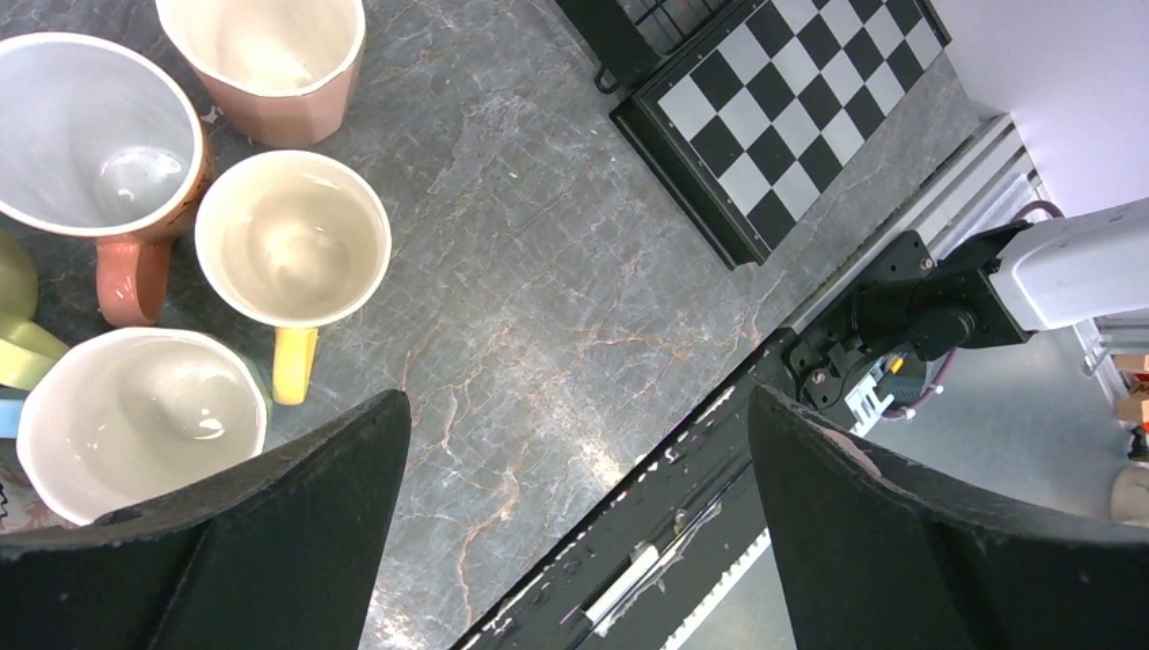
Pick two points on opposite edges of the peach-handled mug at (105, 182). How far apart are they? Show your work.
Physical size ~ 11.4 cm
Endpoints: (105, 41), (105, 318)
Size in pixels = 318 - 41 = 277 px
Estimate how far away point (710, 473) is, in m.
0.465
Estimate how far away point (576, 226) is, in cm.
42.7
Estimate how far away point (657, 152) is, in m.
0.432
